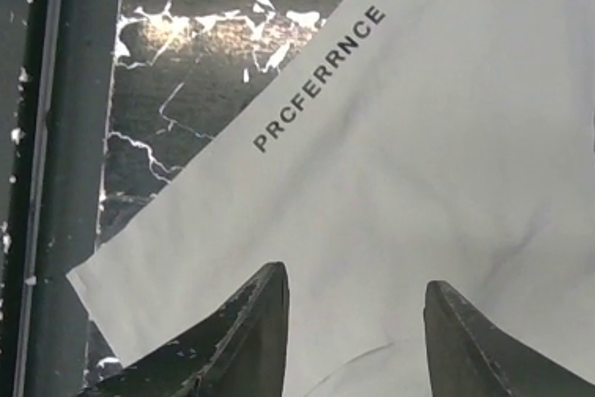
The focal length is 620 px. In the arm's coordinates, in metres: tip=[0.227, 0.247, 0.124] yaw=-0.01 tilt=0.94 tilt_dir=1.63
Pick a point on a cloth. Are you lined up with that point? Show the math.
Cloth: at (531, 117)
Going straight down, the gripper lands at: (379, 278)
Error right in the picture ≈ 0.064 m
Error up in the picture ≈ 0.067 m
Picture right, in the arm's axes = (cos(yaw), sin(yaw)) = (cos(-0.01), sin(-0.01)) = (1.000, -0.010)
Picture up, in the arm's axes = (-sin(yaw), cos(yaw)) = (0.010, 1.000)
Move = error right × picture right + error up × picture up = 0.064 × (1.000, -0.010) + 0.067 × (0.010, 1.000) = (0.065, 0.066) m
Goal = tip + move = (0.227, 0.247) + (0.065, 0.066) = (0.292, 0.313) m
Distance to move = √(0.065² + 0.066²) = 0.093 m
Lined up (within 0.02 m)? 0.093 ≥ 0.02, so no
